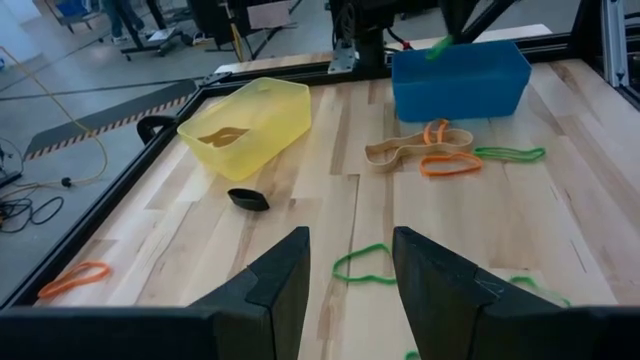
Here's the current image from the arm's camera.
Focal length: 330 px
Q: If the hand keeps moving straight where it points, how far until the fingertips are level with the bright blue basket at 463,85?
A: 37.5 centimeters
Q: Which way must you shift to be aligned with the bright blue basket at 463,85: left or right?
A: Right
